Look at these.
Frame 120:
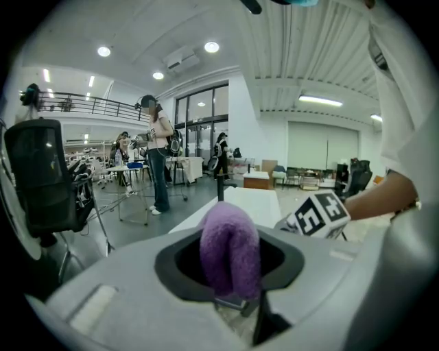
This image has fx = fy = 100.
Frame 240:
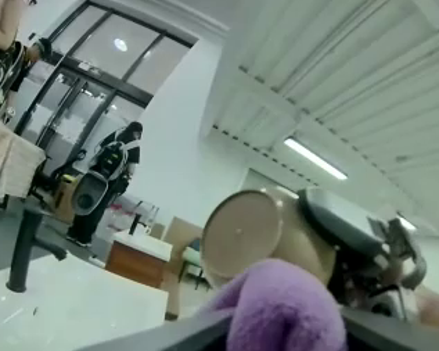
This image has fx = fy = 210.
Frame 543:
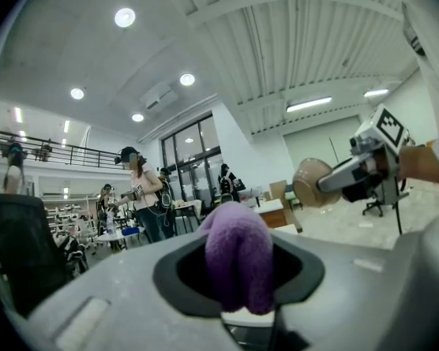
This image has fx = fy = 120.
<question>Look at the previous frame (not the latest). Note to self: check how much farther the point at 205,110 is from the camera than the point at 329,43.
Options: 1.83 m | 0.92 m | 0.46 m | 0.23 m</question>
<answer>1.83 m</answer>
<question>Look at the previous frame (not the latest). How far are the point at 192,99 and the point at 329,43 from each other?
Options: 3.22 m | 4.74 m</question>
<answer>3.22 m</answer>
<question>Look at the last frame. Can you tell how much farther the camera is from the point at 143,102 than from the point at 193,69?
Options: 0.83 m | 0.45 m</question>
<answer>0.83 m</answer>
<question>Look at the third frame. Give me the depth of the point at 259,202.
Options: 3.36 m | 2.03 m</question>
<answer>2.03 m</answer>
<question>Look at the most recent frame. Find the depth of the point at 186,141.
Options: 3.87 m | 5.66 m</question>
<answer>5.66 m</answer>
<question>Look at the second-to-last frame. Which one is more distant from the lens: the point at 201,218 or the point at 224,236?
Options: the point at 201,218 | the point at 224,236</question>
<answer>the point at 201,218</answer>
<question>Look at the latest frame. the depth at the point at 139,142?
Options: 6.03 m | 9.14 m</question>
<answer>6.03 m</answer>
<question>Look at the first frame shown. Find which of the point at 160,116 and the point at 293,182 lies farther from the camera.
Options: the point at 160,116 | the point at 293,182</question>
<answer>the point at 293,182</answer>
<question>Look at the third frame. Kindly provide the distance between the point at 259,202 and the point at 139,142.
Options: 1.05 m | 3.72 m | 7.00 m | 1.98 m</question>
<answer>7.00 m</answer>
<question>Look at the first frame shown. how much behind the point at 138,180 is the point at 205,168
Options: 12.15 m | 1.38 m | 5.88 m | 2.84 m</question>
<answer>1.38 m</answer>
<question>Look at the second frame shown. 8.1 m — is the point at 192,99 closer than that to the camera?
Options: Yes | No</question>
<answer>Yes</answer>
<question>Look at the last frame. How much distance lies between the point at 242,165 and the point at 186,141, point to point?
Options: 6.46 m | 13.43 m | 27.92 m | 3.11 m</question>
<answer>3.11 m</answer>
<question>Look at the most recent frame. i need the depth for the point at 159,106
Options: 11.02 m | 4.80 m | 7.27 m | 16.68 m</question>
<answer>4.80 m</answer>
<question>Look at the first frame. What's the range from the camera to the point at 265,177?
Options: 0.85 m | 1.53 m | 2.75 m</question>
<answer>1.53 m</answer>
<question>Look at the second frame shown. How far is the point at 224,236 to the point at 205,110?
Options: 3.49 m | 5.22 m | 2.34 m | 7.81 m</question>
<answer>3.49 m</answer>
